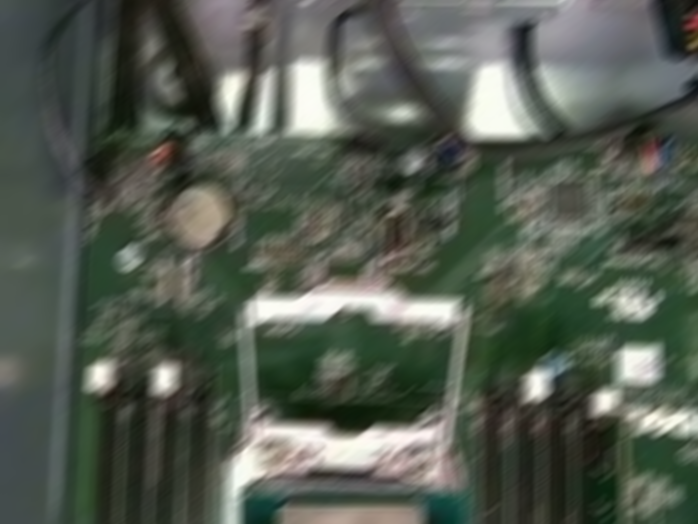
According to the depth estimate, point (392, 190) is 26.4 centimeters from the camera.
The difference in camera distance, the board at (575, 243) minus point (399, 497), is 10.4 centimeters.
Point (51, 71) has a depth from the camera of 22.2 centimeters.
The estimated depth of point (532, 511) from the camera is 24.9 centimeters.
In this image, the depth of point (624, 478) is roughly 22.3 centimeters.
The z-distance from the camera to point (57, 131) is 22.3 centimeters.
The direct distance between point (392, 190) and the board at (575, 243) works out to 6.3 centimeters.
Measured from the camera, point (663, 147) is 24.8 centimeters away.
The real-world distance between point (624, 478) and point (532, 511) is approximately 3.7 centimeters.
